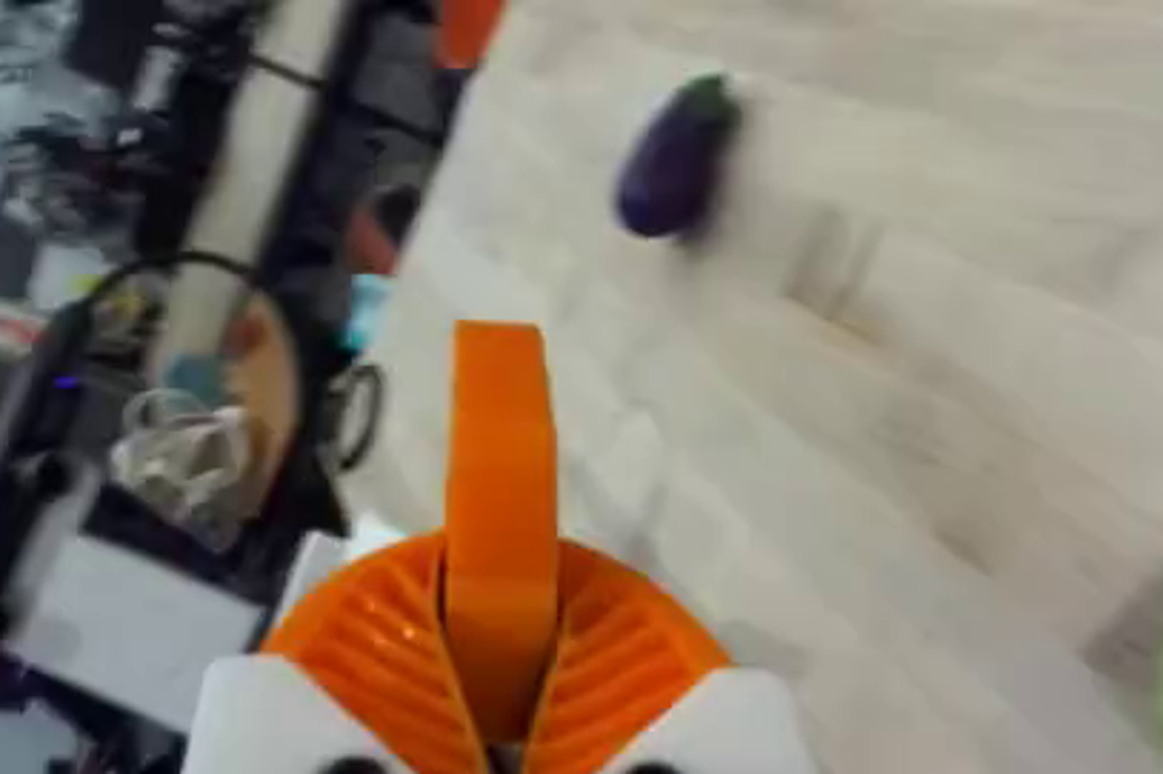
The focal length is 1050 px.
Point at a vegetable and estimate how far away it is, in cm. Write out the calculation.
Location: (672, 169)
Endpoints: (648, 235), (709, 74)
Size in pixels = sqrt((709 - 648)**2 + (235 - 74)**2) = 172 px
Physical size ~ 8.9 cm
Depth = focal length * physical size / size in pixels = 1050 * 8.9 / 172 = 54.3 cm
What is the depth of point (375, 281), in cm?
112.9
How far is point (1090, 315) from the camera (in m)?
0.346
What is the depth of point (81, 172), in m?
3.522
